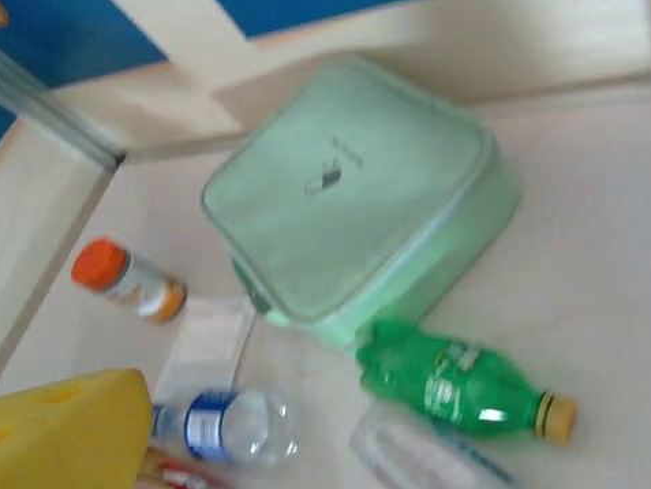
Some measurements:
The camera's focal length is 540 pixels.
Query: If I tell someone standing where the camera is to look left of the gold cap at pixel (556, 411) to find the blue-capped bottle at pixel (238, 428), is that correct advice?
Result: Yes
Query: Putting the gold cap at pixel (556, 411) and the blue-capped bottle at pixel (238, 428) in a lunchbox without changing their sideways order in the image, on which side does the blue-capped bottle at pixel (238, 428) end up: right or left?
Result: Left
